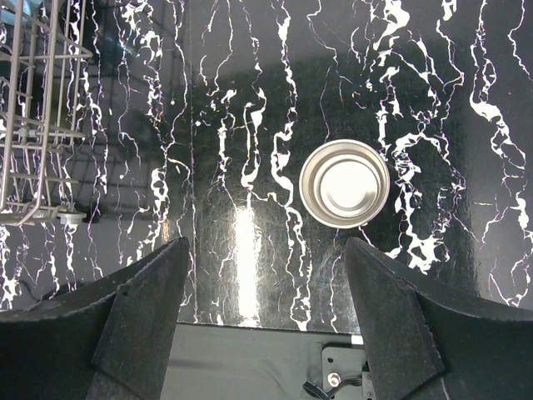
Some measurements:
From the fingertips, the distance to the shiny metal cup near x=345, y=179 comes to 235 millimetres.
